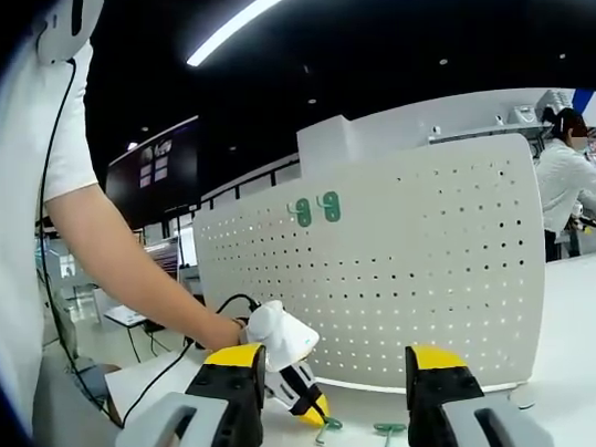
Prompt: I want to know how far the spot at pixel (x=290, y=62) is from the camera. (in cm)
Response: 208.7 centimetres

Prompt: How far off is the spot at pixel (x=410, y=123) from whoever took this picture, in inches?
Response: 96.6 inches

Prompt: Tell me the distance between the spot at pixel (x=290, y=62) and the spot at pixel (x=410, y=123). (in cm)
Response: 159.8 centimetres

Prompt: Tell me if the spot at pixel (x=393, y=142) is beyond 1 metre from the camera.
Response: yep

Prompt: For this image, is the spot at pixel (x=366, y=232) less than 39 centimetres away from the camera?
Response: yep

